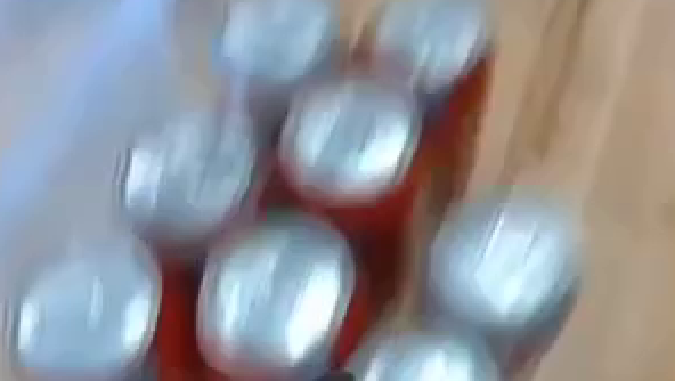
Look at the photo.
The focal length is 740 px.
Question: does point (619, 90) exceed 30 centimetres in distance from the camera
Return a boolean.
Answer: True

Question: Find the depth of point (548, 78).
Answer: 48.1 centimetres from the camera.

Question: Point (543, 220) is how far from the camera?
Answer: Maybe 28.6 centimetres.

Question: Distance, point (156, 12) to point (543, 220)?
Answer: About 33.0 centimetres.

Question: Tell me the distance between the camera and point (436, 140).
Answer: 35.3 centimetres or so.

Question: Range to point (603, 183)?
Answer: I'd say 43.6 centimetres.

Question: How far away from the viewer does point (156, 12) sit?
Answer: Depth: 52.0 centimetres.

